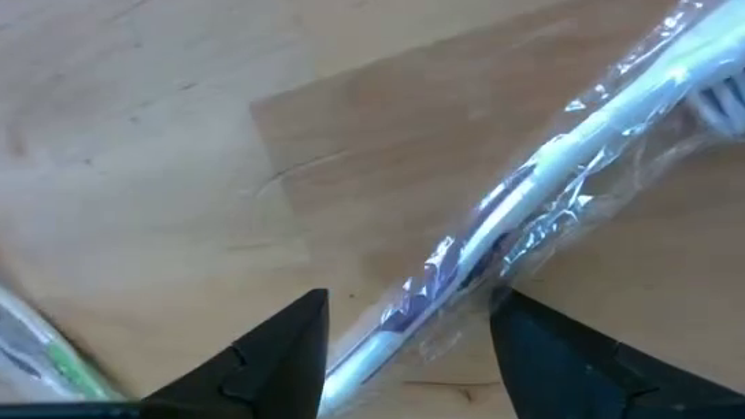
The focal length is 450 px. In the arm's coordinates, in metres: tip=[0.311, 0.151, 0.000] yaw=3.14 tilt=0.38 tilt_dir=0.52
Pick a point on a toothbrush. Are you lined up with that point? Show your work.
Toothbrush: pixel (734, 69)
Going straight down, the gripper lands at: (423, 304)
Error right in the picture ≈ 0.048 m
Error up in the picture ≈ 0.057 m
Picture right, in the arm's axes = (cos(yaw), sin(yaw)) = (cos(3.14), sin(3.14)) = (-1.000, 0.002)
Picture up, in the arm's axes = (-sin(yaw), cos(yaw)) = (-0.002, -1.000)
Move = error right * picture right + error up * picture up = 0.048 * (-1.000, 0.002) + 0.057 * (-0.002, -1.000) = (-0.048, -0.057) m
New position = tip + move = (0.311, 0.151) + (-0.048, -0.057) = (0.263, 0.094) m
Length of the move = sqrt((-0.048)^2 + (-0.057)^2) = 0.075 m
Lined up (within 0.02 m)? 0.075 >= 0.02, so no
